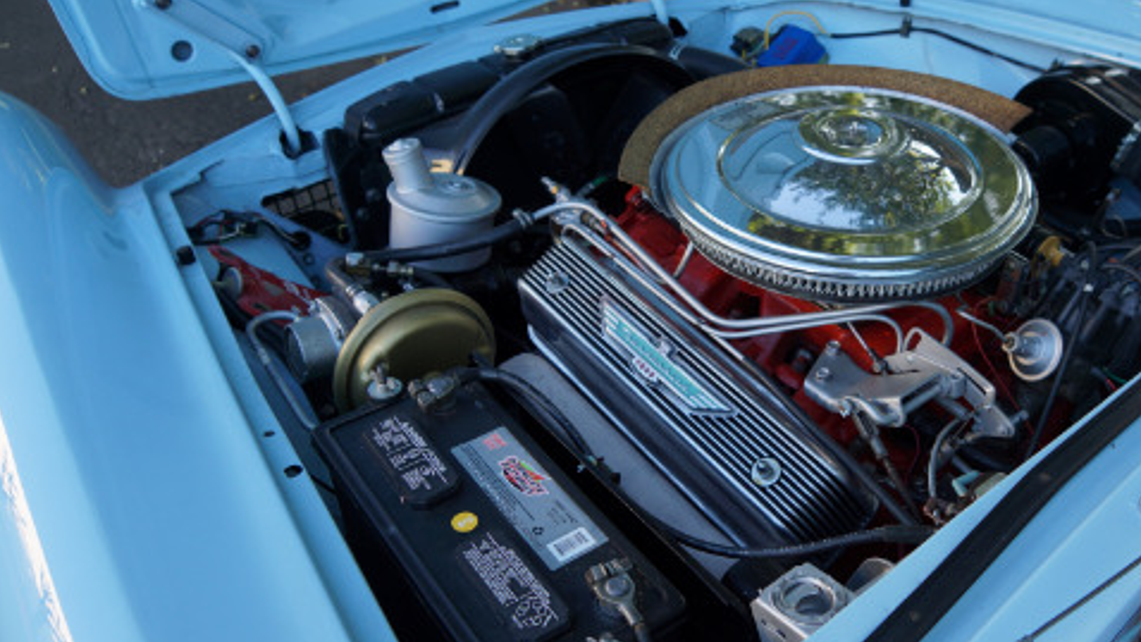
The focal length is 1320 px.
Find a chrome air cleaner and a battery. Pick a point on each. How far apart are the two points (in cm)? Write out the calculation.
Chrome air cleaner: at (843, 189), depth ~ 121.8 cm
Battery: at (488, 538), depth ~ 107.3 cm
Offset in the image plane ~ 43.0 cm
Depth offset = 121.8 - 107.3 = 14.5 cm
Total distance = sqrt(offset in the image plane**2 + depth offset**2) = sqrt(43.0**2 + 14.5**2) = 45.4 cm
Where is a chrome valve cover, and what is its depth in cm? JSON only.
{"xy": [691, 404], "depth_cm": 122.1}
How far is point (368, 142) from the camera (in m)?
1.535
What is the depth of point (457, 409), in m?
1.195
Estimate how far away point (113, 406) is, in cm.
111.0
